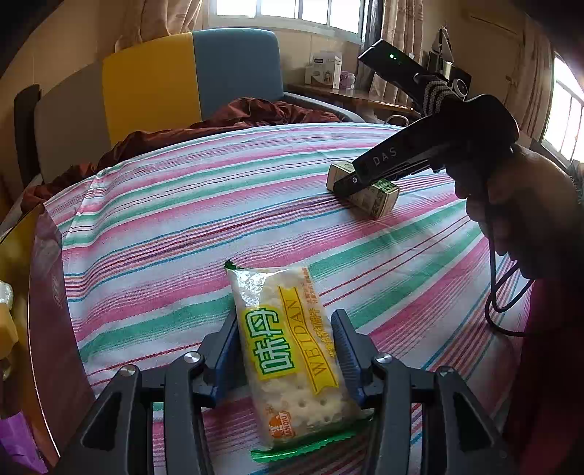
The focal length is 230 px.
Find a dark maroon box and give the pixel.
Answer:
(47, 292)

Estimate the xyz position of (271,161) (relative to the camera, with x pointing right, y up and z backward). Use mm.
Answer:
(-21, 123, -279)

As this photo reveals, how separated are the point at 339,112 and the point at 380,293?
69.2 centimetres

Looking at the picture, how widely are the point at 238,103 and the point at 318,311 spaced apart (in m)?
0.60

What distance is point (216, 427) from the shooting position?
3.18 inches

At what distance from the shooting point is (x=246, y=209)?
203 millimetres

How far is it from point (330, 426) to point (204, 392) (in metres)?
0.05

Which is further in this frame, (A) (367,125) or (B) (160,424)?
(A) (367,125)

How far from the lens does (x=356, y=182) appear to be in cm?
19.6

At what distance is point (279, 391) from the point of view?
7.9 cm

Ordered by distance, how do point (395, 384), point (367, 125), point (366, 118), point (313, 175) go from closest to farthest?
point (395, 384) < point (313, 175) < point (367, 125) < point (366, 118)

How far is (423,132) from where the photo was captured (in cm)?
10.0

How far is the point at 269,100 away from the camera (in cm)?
80.9

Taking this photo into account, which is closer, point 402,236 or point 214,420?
point 214,420

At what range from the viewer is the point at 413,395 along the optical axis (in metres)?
0.06

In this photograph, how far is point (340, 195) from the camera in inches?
8.76

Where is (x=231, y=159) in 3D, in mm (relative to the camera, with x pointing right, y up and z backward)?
(-76, 131, -281)

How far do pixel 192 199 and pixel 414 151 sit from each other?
20.2cm

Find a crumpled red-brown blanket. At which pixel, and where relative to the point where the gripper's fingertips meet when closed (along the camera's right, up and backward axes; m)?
[237, 117], offset (-0.122, 0.373, -0.340)
